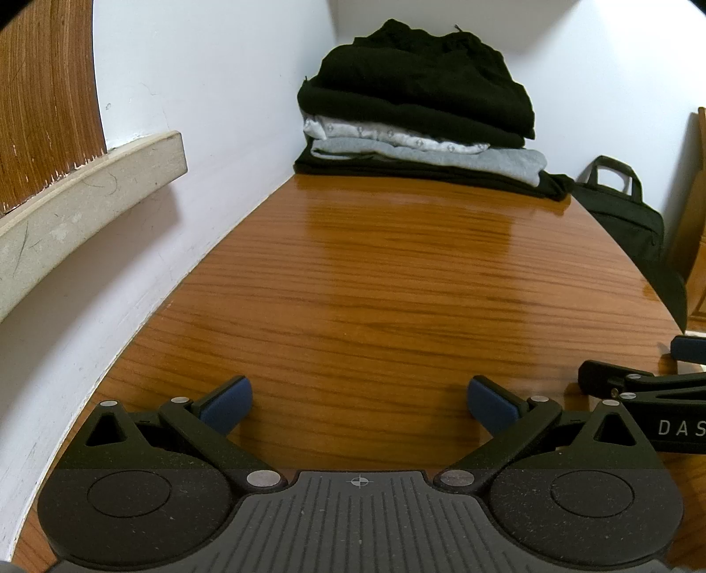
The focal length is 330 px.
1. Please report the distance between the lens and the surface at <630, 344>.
Close to 19.7 cm.
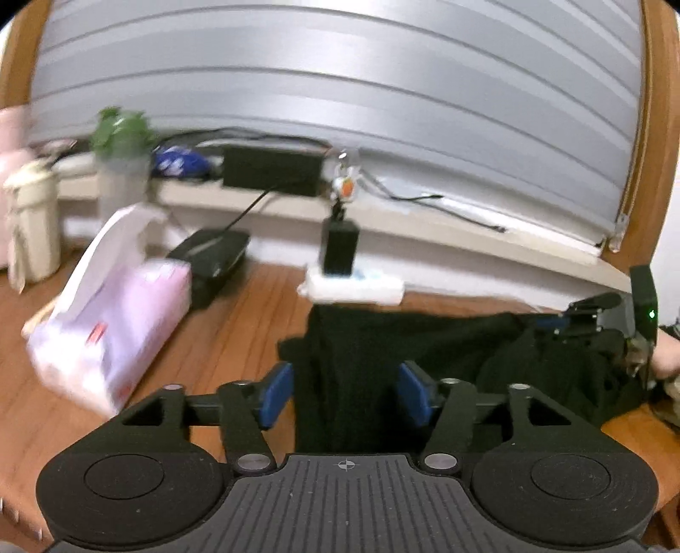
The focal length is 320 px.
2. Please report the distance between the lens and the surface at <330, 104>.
Close to 42.6 cm.
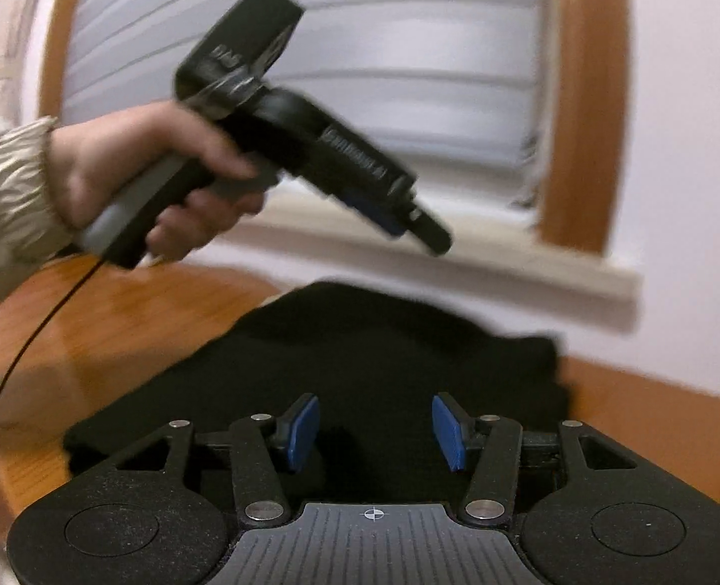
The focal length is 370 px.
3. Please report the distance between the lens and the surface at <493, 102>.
Close to 40.0 cm.
